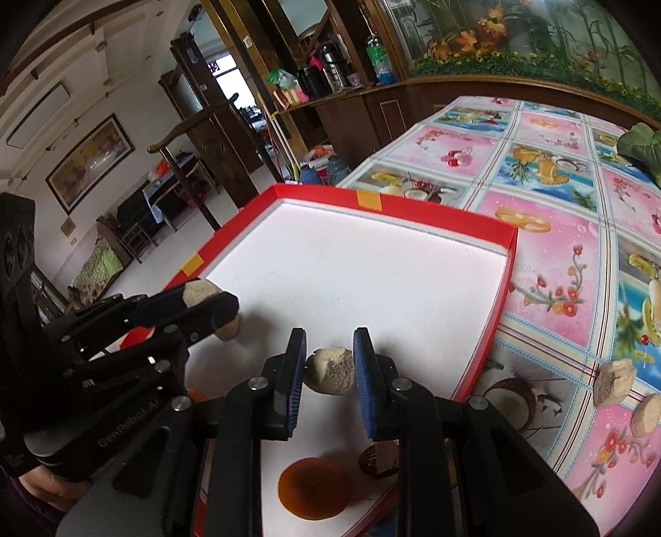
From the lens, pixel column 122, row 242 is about 2895 millimetres away.
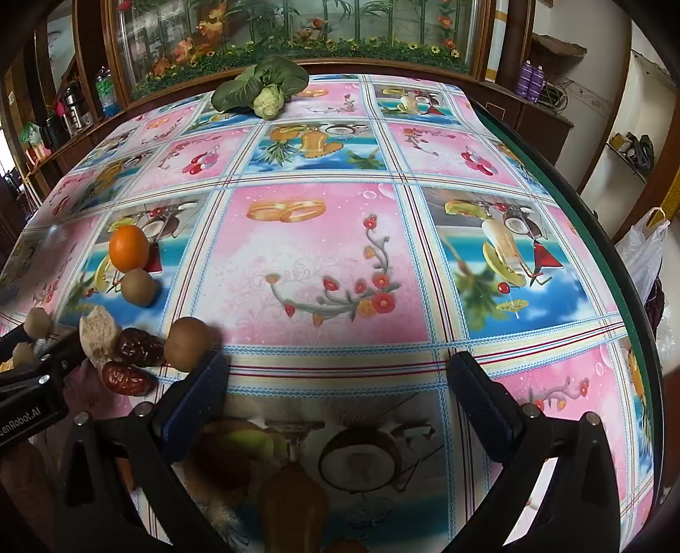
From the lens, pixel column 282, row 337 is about 120 millimetres away.
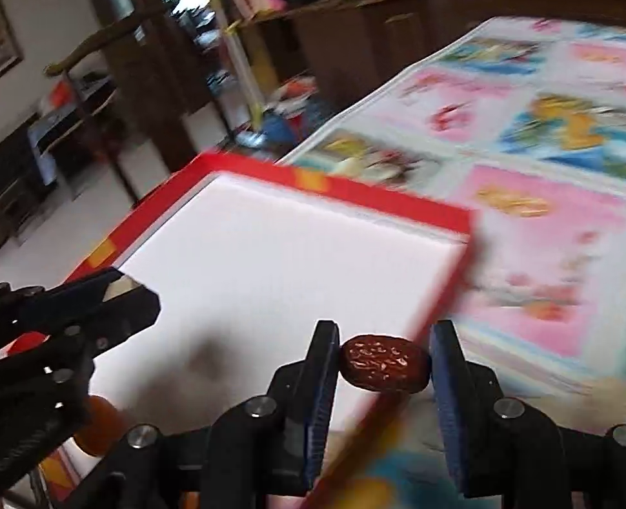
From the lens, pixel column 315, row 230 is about 266 millimetres away.
